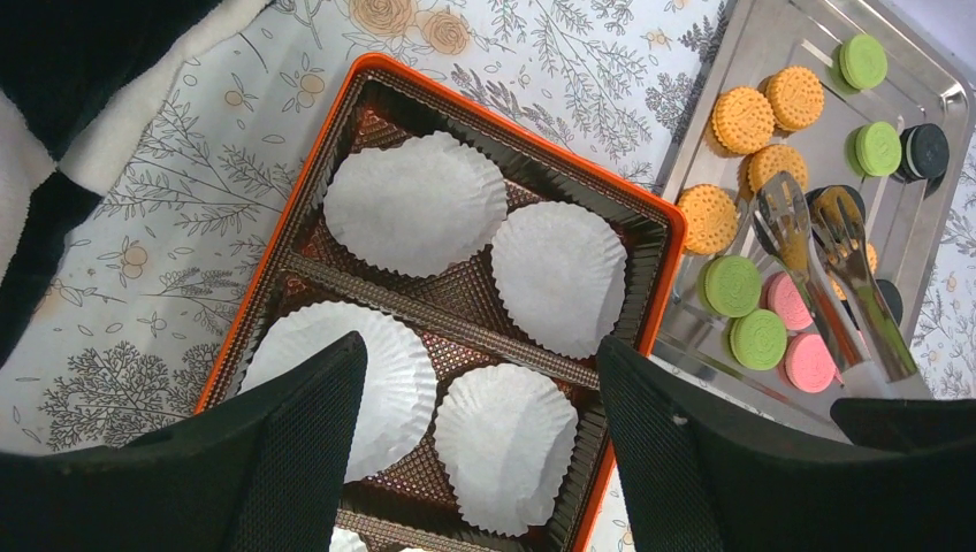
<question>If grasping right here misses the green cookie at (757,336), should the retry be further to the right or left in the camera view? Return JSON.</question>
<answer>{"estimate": "right"}</answer>
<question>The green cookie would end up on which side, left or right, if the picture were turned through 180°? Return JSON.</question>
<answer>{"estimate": "left"}</answer>
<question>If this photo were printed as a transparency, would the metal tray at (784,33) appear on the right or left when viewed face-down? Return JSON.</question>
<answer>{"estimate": "left"}</answer>
